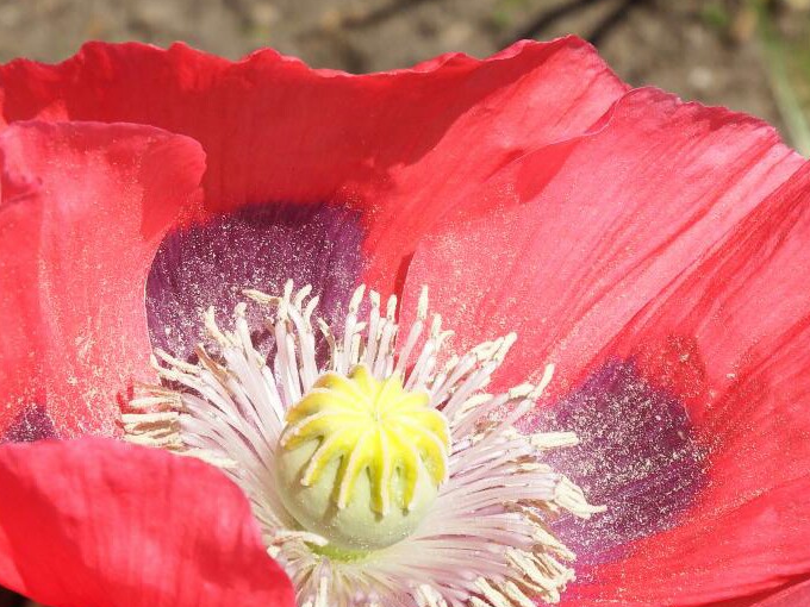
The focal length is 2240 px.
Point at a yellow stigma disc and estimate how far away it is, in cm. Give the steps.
Location: (361, 460)
Edges: (337, 545), (387, 379)
Size in pixels = √((387 − 337)² + (545 − 379)²) = 173 px
True size ≈ 1.8 cm
Depth = focal length × true size ÷ size in pixels = 2240 × 1.8 ÷ 173 = 23.3 cm
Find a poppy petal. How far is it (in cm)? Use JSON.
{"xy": [318, 124], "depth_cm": 24.2}
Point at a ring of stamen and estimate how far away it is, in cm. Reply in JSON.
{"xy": [465, 512], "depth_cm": 24.9}
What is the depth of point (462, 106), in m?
0.244
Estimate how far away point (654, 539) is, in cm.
24.8
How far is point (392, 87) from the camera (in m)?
0.238
